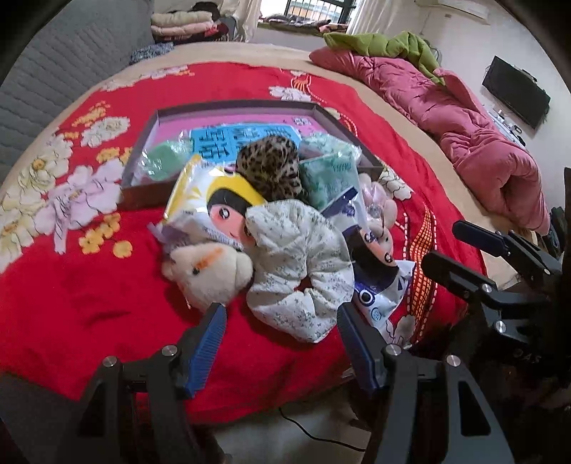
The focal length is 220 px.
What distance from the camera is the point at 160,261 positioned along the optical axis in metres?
0.166

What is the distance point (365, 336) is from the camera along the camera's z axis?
0.085 metres

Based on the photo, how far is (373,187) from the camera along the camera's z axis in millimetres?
229

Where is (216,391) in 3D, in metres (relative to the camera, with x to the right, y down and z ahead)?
(-0.049, 0.104, 0.131)

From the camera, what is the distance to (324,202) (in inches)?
7.48

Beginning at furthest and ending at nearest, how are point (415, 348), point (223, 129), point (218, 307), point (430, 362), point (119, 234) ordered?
point (223, 129) > point (415, 348) > point (119, 234) > point (218, 307) > point (430, 362)

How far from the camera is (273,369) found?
147 mm

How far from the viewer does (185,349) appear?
0.246 ft

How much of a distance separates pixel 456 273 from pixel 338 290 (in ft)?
0.288

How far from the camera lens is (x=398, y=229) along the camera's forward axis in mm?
241

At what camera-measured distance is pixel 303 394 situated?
15.7 cm

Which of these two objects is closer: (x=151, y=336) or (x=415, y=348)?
(x=151, y=336)

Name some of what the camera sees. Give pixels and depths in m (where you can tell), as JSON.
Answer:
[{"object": "shallow dark box", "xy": [339, 134]}, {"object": "green wrapped ball", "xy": [160, 166], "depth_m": 0.192}]

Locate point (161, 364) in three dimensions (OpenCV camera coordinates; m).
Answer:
(-0.045, 0.042, 0.064)

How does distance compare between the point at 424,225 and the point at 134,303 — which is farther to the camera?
the point at 424,225

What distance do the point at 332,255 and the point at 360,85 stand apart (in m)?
0.989

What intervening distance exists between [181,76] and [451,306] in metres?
0.752

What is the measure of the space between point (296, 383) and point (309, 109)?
1.429 ft
